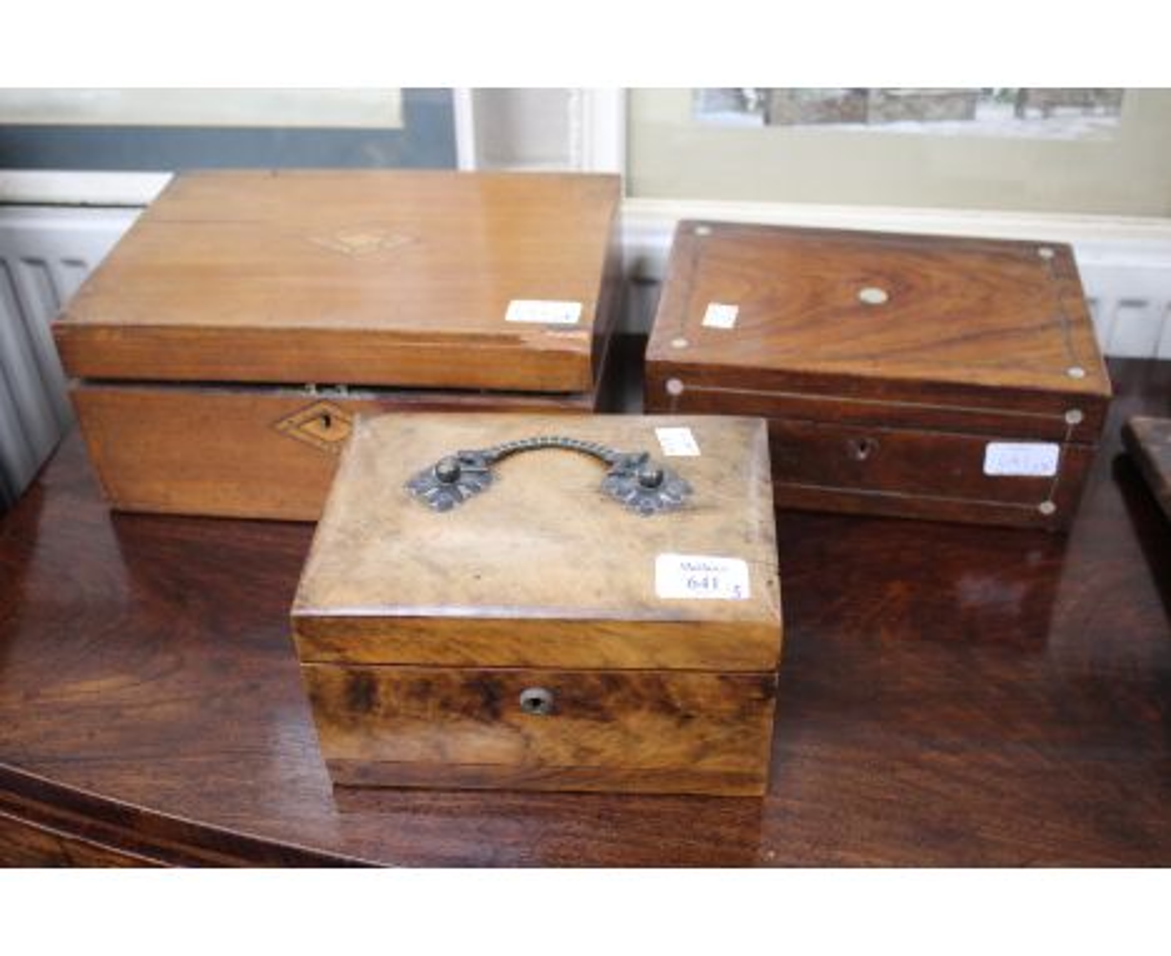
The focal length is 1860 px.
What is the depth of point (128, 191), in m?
1.353
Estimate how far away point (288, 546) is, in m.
1.127
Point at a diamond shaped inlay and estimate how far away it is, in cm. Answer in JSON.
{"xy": [361, 241], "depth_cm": 115.4}
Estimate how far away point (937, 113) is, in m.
1.254
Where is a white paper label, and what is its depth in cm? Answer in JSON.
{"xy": [701, 576], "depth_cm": 89.7}
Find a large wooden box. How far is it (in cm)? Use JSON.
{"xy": [331, 321], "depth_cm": 106.3}
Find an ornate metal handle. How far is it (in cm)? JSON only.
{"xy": [616, 481], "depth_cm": 95.6}
